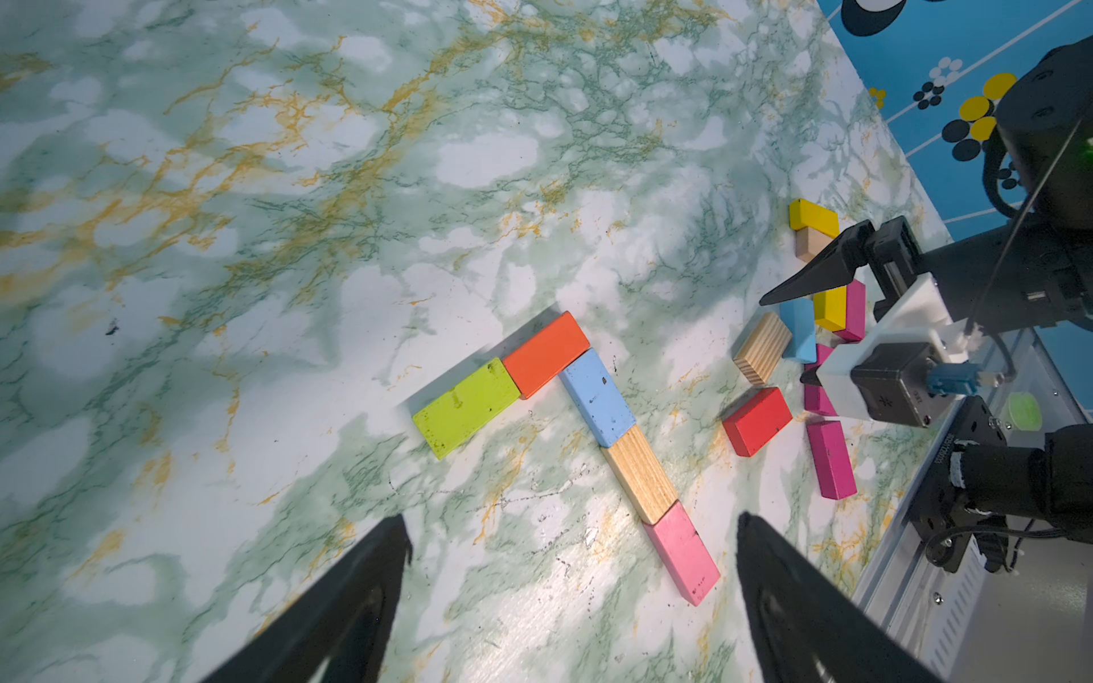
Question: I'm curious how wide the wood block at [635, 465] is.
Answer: around 31 millimeters

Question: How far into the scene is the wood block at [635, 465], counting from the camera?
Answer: around 270 millimeters

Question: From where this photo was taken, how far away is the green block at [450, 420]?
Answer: around 229 millimeters

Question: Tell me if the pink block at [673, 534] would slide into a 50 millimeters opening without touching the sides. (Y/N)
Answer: Y

